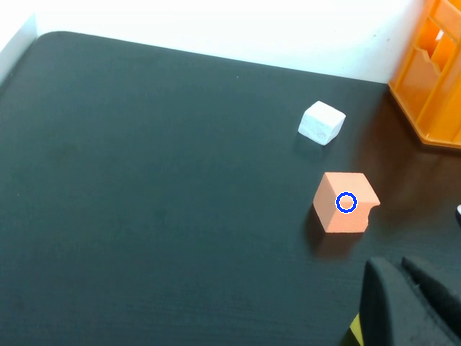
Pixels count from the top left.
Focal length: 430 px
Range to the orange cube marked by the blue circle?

about 347 mm

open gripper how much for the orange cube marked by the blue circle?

about 58 mm

